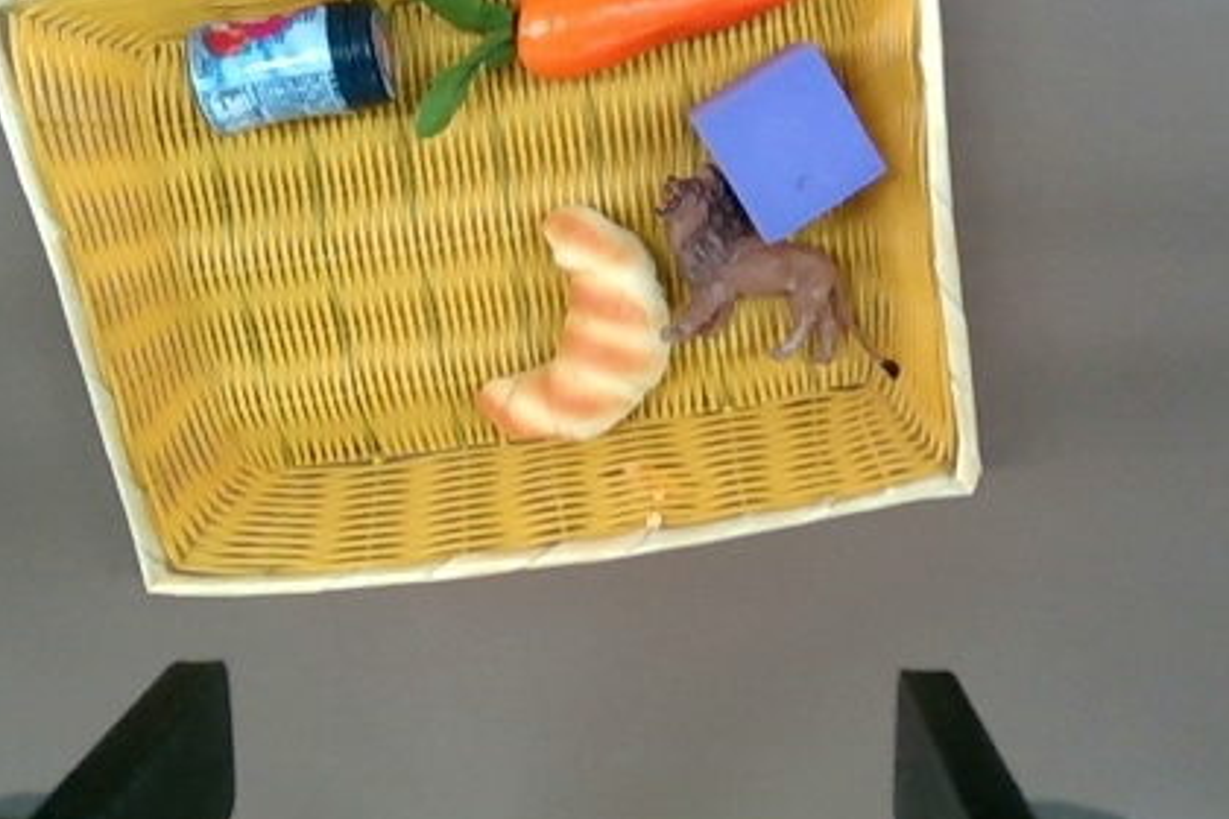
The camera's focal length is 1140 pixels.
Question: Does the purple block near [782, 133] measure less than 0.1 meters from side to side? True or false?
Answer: true

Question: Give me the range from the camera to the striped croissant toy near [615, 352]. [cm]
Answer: ~51.7 centimeters

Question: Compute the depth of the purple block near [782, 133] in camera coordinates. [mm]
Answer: ~468 millimeters

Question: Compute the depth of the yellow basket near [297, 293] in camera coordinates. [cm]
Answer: ~54.7 centimeters

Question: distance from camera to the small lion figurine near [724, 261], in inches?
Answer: ~20.1 inches

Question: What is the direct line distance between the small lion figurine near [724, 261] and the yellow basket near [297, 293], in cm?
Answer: ~20.8 centimeters

